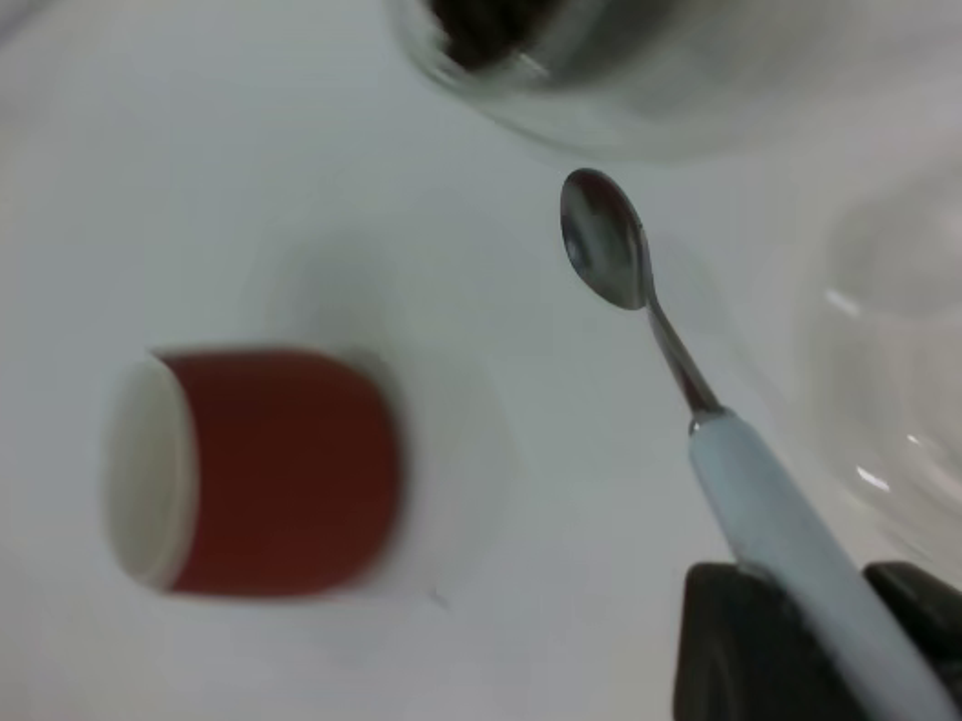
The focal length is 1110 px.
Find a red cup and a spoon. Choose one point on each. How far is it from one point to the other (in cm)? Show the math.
Red cup: at (254, 482), depth ≈ 36.8 cm
Spoon: at (891, 698), depth ≈ 11.3 cm
Gap across the image ≈ 9.1 cm
Depth gap = 36.8 - 11.3 = 25.5 cm
Straight-line distance = √(gap across the image² + depth gap²) = √(9.1² + 25.5²) = 27.1 cm
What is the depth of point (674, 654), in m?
0.311
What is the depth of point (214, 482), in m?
0.359
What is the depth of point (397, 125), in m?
0.431
